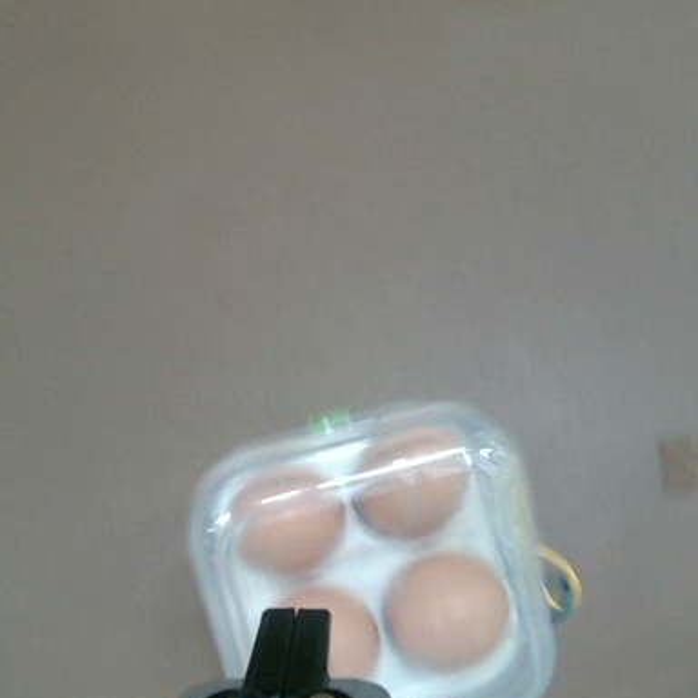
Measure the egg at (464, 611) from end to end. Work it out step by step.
True size ≈ 3.9 cm
Edges: (386, 611), (508, 611)
Apparent size = 508 − 386 = 122 px
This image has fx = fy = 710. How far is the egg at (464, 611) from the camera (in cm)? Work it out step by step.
Depth = focal length × true size / apparent size = 710 × 3.9 / 122 = 22.7 cm
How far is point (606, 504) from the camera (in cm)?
28.6
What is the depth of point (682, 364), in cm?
30.5
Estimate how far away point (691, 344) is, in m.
0.307
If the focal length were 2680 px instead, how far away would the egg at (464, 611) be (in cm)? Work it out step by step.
Depth = focal length × true size / apparent size = 2680 × 3.9 / 122 = 85.7 cm
